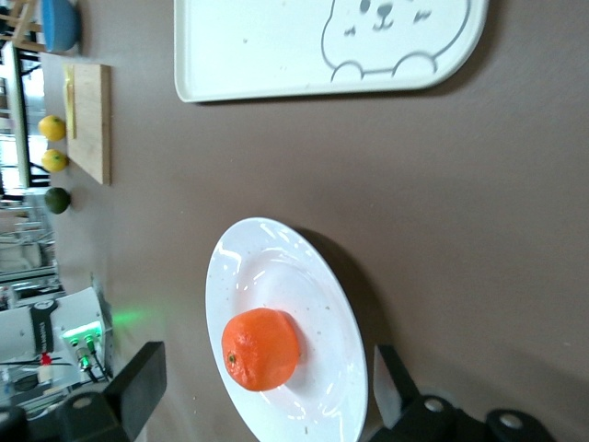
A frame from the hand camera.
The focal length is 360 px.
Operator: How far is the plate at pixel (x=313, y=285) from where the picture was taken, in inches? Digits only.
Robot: 12.2
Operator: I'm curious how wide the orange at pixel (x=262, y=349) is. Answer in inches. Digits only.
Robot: 2.8
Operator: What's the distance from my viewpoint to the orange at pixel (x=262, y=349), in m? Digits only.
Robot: 0.306
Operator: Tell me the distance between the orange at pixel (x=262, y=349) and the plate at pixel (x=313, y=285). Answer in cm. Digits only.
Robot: 7.0
